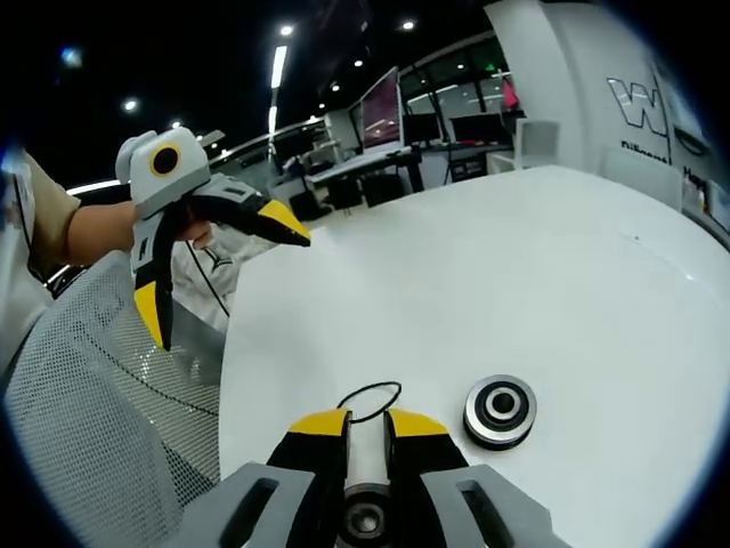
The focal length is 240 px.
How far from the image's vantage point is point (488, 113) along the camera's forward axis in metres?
1.974

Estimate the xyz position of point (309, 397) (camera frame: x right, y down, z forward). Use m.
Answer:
(-0.043, 0.079, 0.162)

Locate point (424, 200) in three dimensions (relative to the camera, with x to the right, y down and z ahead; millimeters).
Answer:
(126, -198, 496)

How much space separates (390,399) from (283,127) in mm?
5037

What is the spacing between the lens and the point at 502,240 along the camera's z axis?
27.8 centimetres

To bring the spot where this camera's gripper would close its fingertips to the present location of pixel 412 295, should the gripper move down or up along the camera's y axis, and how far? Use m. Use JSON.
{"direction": "up", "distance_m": 0.057}

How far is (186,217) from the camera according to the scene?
0.175m

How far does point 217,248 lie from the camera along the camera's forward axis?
0.678m

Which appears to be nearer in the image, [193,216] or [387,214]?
[193,216]

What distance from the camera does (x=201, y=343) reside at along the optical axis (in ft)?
0.760

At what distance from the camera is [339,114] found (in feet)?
12.468

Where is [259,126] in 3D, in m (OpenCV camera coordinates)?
(-2.018, -3.063, 3.405)

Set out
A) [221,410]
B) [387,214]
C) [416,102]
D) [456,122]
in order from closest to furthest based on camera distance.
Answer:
[221,410] → [387,214] → [456,122] → [416,102]

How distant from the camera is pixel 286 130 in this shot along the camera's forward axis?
3714mm

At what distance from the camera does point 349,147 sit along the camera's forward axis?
13.438 feet

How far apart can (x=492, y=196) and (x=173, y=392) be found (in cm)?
61.0

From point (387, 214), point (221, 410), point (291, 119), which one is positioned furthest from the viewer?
point (291, 119)

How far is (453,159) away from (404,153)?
1503mm

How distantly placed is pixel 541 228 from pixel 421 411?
1.025 feet

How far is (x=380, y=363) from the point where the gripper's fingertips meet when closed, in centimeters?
5.0

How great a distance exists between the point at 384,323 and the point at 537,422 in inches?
5.79

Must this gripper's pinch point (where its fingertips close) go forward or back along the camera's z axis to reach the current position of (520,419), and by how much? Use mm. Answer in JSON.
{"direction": "back", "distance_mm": 33}

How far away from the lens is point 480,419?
0.332 feet

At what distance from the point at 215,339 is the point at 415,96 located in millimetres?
4559

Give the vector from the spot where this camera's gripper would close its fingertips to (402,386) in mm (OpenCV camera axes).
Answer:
(19, 3, 27)

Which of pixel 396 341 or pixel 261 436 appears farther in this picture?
pixel 396 341

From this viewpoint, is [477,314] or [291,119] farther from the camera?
[291,119]
